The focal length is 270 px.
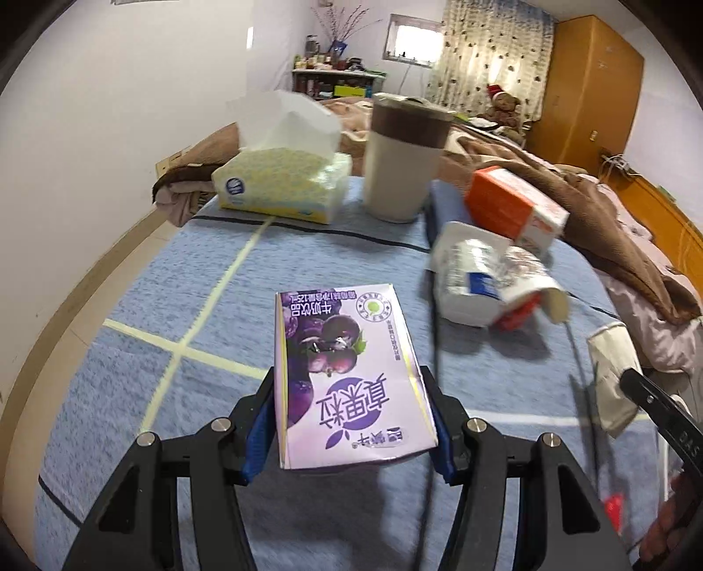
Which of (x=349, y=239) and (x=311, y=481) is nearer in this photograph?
(x=311, y=481)

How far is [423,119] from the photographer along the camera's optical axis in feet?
0.643

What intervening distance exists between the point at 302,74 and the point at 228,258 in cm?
236.8

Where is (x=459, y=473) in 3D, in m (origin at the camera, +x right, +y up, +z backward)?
(0.032, -0.048, -0.061)

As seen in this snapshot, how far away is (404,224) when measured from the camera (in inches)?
11.08

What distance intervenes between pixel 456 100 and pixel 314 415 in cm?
266.9

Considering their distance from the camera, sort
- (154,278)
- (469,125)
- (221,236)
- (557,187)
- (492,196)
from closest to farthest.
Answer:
1. (154,278)
2. (221,236)
3. (492,196)
4. (557,187)
5. (469,125)

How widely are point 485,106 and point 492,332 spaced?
2.594 meters

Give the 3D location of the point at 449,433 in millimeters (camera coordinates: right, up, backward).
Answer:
(31, -40, -72)

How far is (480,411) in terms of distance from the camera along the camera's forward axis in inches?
5.91

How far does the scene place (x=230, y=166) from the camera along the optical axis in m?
0.236

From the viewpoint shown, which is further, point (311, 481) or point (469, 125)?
point (469, 125)

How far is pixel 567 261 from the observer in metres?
0.298

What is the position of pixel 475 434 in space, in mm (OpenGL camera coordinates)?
(39, -40, -69)

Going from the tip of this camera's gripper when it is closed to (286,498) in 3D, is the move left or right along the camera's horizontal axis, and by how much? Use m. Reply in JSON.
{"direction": "left", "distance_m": 0.030}

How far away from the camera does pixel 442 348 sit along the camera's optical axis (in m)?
0.180

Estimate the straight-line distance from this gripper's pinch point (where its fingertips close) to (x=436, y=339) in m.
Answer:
0.084

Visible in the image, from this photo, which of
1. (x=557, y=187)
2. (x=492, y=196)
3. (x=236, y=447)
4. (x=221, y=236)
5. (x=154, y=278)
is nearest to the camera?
(x=236, y=447)

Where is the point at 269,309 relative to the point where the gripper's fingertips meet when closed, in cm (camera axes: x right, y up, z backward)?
(-5.5, 3.1, -5.5)

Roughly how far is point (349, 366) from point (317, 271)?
13.6cm

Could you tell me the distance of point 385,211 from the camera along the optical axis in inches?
10.88

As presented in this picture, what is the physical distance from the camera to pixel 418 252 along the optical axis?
0.250 m

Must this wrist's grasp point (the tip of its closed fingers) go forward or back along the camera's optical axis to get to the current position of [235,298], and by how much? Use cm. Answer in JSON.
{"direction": "forward", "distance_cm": 5.7}

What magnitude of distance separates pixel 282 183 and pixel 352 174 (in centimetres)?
29.4

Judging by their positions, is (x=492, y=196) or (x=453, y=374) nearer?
(x=453, y=374)

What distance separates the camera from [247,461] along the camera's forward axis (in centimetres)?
6.3

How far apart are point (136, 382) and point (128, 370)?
0.013m
